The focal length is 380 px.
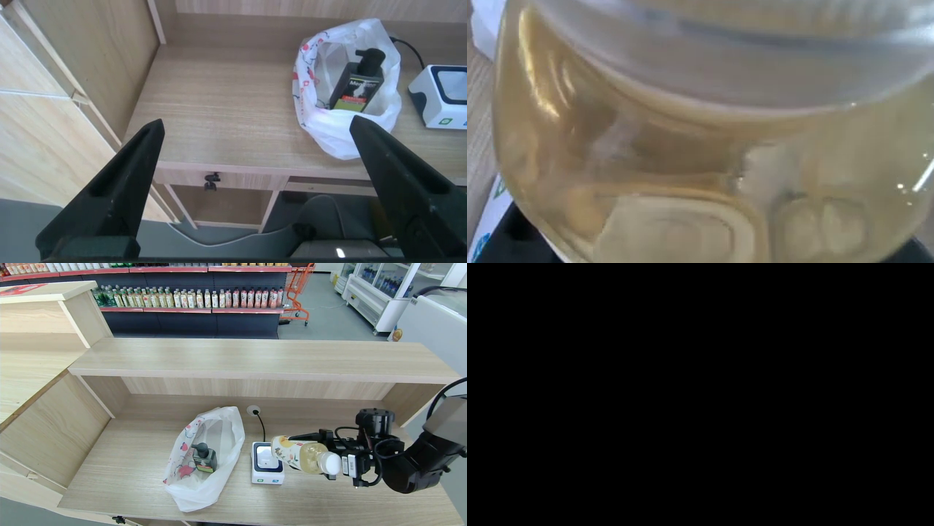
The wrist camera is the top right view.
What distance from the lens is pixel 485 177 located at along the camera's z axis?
24.1cm

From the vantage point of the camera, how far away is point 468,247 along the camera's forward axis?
21.1cm

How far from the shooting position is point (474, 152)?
0.245 metres

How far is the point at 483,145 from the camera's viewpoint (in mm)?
253
